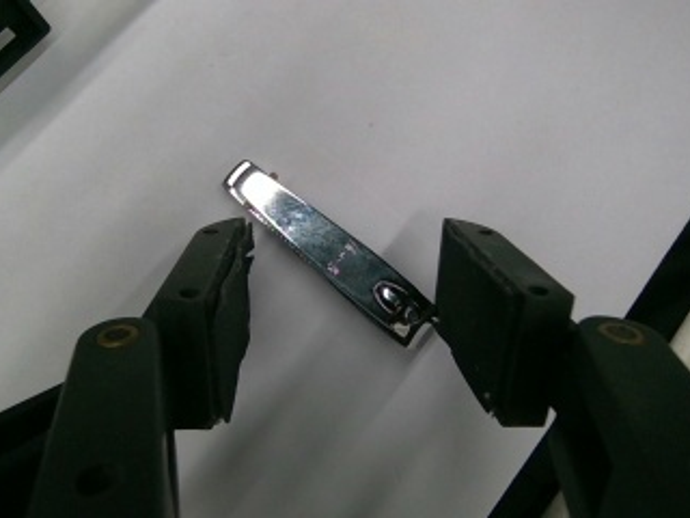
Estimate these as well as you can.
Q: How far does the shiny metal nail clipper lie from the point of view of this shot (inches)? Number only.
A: 4.1
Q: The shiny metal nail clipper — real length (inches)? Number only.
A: 2.2
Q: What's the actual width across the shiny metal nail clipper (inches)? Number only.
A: 0.4
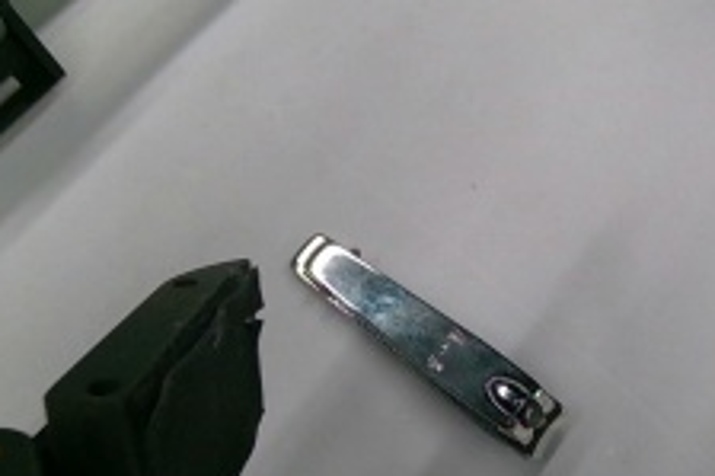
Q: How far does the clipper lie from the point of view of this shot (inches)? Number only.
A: 4.9
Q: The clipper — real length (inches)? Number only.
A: 2.2
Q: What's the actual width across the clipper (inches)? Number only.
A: 0.5
